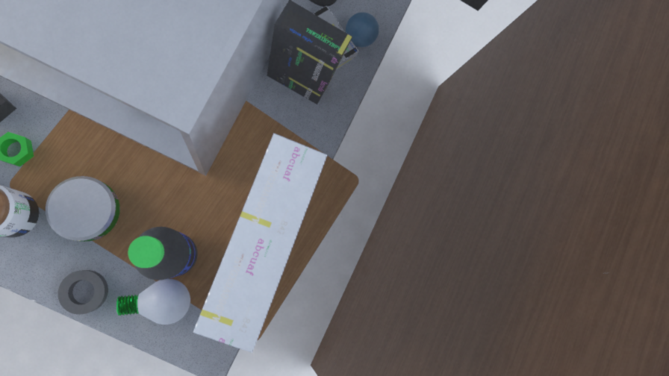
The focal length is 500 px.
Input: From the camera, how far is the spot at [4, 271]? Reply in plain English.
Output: Seen from the camera, the spot at [4, 271] lies at a depth of 0.656 m.
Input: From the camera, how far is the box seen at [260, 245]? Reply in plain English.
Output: Seen from the camera, the box seen at [260, 245] lies at a depth of 0.445 m.
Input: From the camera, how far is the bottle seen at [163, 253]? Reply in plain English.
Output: Seen from the camera, the bottle seen at [163, 253] lies at a depth of 0.487 m.
